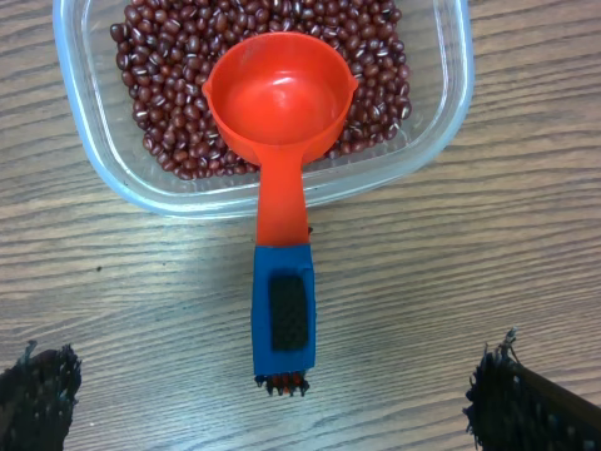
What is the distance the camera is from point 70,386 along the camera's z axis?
9.0 cm

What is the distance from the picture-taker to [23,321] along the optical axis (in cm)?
23.5

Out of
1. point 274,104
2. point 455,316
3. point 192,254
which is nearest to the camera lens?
point 274,104

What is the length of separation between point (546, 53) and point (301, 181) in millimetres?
184

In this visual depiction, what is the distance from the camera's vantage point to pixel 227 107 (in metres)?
0.19

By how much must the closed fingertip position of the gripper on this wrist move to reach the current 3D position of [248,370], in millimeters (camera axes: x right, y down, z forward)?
(-28, 56, 158)

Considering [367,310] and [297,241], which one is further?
[367,310]

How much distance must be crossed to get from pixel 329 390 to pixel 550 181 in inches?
7.38

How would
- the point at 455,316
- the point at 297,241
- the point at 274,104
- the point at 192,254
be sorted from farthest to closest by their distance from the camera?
1. the point at 455,316
2. the point at 192,254
3. the point at 274,104
4. the point at 297,241

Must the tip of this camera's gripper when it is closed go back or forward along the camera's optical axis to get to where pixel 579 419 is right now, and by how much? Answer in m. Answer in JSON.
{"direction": "back", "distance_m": 0.028}

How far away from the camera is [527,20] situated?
0.24m

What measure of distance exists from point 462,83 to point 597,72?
14.2 cm

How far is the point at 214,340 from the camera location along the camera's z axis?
248 mm

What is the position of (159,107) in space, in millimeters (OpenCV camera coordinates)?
(-68, -57, 193)

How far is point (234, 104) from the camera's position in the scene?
195 mm

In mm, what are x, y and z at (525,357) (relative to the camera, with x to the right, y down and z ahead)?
(145, 85, 269)

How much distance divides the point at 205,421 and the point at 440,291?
169 millimetres

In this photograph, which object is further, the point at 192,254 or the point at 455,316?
the point at 455,316

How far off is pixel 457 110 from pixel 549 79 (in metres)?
0.12

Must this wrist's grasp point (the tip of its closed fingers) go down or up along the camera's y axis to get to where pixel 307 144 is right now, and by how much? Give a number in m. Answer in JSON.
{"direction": "up", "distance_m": 0.068}

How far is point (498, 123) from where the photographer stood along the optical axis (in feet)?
0.81

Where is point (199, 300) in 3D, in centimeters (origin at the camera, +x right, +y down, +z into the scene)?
(-6.1, 4.5, 24.3)

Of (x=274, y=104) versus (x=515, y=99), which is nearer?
(x=274, y=104)

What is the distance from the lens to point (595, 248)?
0.26m

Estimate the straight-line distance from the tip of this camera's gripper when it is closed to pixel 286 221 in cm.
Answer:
7.0

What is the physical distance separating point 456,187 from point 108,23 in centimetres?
20.4

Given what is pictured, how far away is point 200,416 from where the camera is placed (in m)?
0.25
